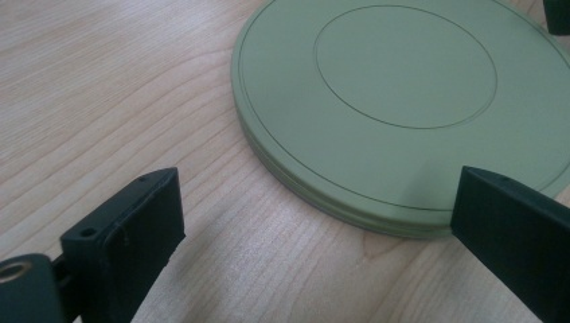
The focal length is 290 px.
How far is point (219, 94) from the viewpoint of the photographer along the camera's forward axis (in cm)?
14.5

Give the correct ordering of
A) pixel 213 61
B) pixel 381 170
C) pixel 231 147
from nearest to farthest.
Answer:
pixel 381 170, pixel 231 147, pixel 213 61

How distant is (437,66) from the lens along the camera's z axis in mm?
124

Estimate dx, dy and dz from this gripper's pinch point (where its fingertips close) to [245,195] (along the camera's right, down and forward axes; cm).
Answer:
(-2.6, 0.6, 0.5)

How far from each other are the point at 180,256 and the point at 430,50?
13.6cm

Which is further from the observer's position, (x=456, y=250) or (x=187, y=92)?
(x=187, y=92)

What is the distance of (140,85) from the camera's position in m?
0.15

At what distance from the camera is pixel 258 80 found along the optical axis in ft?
0.39

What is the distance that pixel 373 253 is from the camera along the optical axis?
107mm

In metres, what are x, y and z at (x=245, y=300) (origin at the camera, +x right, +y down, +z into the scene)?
(-0.014, 0.047, 0.099)

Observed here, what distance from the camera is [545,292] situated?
0.06 metres

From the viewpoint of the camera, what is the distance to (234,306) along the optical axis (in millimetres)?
98

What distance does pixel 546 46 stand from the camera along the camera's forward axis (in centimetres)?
13.2

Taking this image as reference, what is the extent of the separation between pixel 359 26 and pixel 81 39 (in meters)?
0.15

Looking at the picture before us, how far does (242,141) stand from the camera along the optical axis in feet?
0.43

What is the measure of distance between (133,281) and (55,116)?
11.5cm

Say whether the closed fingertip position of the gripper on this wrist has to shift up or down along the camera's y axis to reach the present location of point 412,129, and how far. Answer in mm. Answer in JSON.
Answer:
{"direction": "up", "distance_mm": 19}

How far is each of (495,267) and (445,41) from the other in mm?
105

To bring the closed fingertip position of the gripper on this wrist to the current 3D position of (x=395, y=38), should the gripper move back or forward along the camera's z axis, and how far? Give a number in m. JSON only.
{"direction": "forward", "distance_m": 0.024}

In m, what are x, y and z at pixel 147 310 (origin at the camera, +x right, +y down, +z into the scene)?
(-0.046, 0.050, 0.097)

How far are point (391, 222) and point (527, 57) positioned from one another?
9.9cm

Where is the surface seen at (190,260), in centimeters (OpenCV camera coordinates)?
(-3.5, 3.6, 10.6)

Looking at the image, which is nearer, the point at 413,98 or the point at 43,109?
the point at 413,98

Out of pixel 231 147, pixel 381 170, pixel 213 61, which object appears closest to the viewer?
pixel 381 170

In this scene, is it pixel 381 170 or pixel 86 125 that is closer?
pixel 381 170

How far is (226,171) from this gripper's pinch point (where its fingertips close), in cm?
3.6
